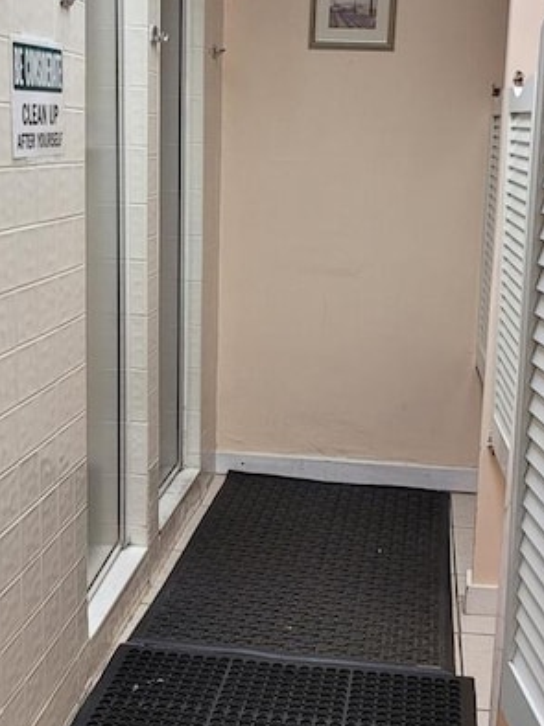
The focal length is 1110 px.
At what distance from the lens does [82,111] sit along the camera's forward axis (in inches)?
95.1

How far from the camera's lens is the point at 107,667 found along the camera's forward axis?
2703mm

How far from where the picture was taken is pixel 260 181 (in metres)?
4.10

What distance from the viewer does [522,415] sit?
1896 mm

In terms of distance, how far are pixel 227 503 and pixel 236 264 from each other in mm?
908

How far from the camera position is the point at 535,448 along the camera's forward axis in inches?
71.1

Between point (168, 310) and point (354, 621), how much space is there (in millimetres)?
1219

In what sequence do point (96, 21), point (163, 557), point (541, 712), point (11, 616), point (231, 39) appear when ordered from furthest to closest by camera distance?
point (231, 39) > point (163, 557) > point (96, 21) > point (11, 616) > point (541, 712)

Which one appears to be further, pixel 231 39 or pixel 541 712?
pixel 231 39

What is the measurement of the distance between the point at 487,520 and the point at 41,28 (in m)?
1.76

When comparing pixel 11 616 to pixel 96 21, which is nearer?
pixel 11 616

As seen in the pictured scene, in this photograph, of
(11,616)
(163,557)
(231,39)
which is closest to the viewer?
(11,616)

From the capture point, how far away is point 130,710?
2517 mm

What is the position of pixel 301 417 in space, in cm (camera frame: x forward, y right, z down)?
(423, 11, 21)

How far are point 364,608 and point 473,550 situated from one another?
452 mm

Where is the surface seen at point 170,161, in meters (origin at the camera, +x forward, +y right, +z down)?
(3.58, -0.33, -0.66)

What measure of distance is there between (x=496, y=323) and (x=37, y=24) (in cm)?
149

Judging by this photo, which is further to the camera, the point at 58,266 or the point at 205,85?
the point at 205,85

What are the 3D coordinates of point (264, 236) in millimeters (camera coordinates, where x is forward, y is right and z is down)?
(4134, -28, -472)

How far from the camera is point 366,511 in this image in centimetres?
391

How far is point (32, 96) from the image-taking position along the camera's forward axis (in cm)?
208

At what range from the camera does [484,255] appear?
12.9 ft

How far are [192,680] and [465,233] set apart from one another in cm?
204
